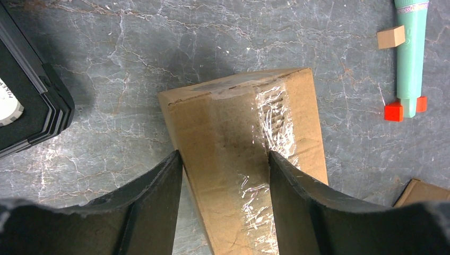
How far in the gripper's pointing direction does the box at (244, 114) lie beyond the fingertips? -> Something like 0.011 m.
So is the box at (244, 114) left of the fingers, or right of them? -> My answer: right.
